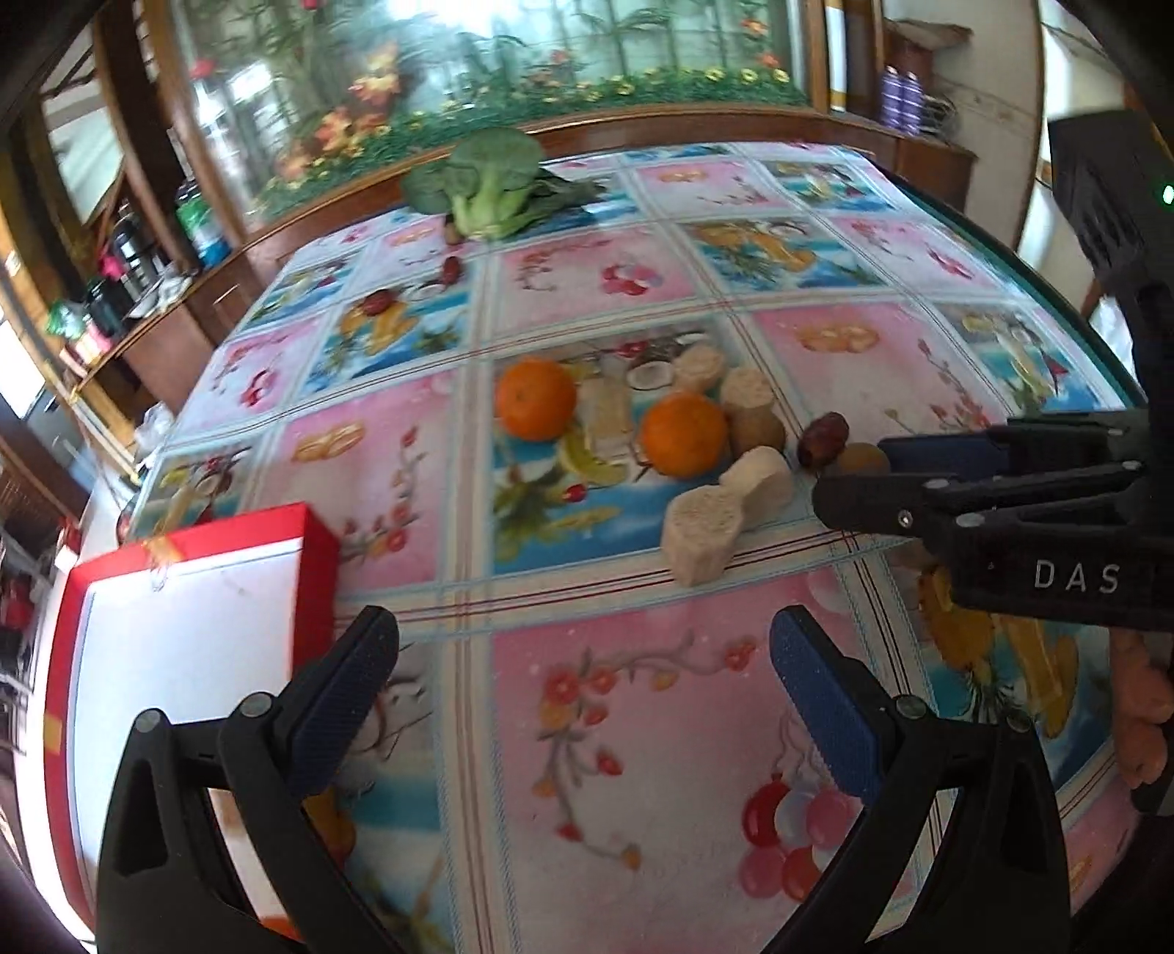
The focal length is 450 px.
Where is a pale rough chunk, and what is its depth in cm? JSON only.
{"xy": [703, 521], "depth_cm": 13.4}
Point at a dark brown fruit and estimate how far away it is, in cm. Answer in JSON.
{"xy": [825, 439], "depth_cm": 15.5}
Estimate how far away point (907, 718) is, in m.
0.057
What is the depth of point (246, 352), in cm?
32.3
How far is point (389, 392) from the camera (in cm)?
24.1
